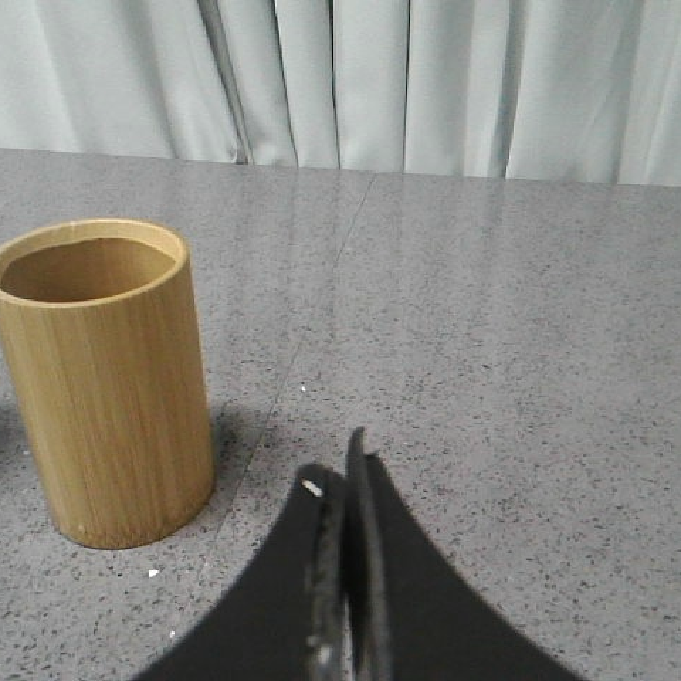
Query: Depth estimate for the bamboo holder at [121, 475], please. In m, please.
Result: 0.302 meters.
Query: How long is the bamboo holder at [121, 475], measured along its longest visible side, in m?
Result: Estimated 0.150 meters.
